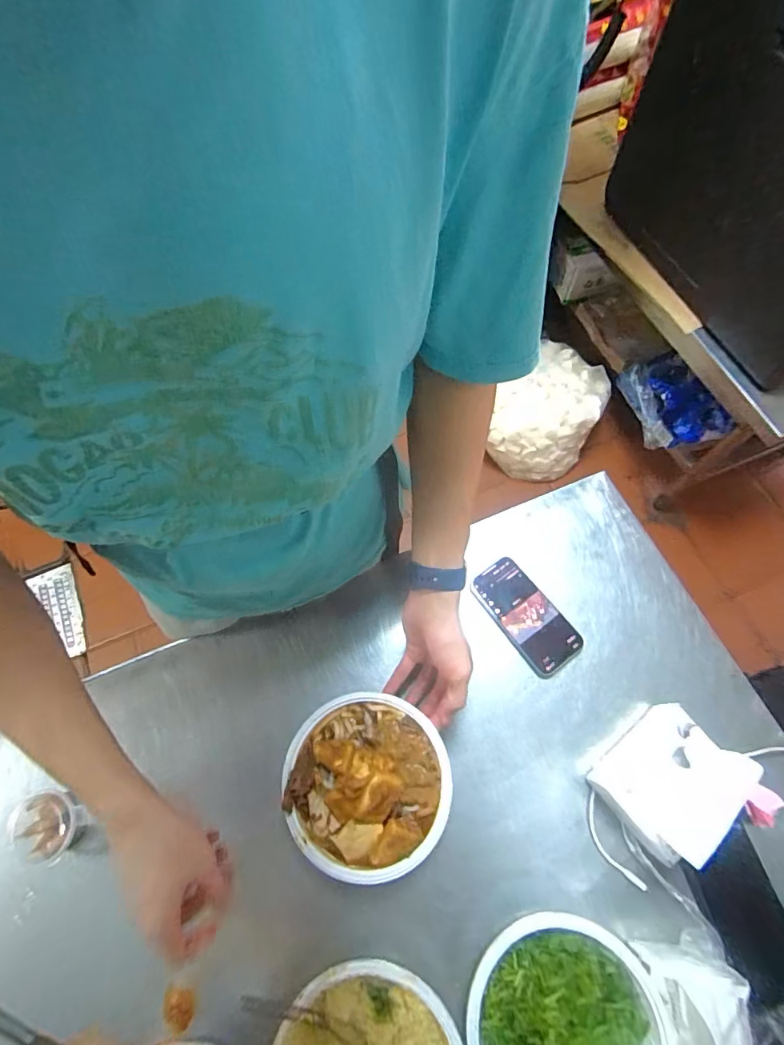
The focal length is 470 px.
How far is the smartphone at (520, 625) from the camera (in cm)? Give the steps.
Edges: (485, 570), (566, 664)
Physical size across the line of sight ≈ 15.5 cm
Apparent size = √((566 − 485)² + (664 − 570)²) = 124 px
Depth = focal length × physical size ÷ apparent size = 470 × 15.5 ÷ 124 = 58.8 cm
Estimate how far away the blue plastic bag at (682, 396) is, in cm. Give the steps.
Edges: (654, 358), (695, 446)
Physical size across the line of sight ≈ 27.1 cm
Apparent size = √((695 − 654)² + (446 − 358)²) = 97 px
Depth = focal length × physical size ÷ apparent size = 470 × 27.1 ÷ 97 = 131.3 cm
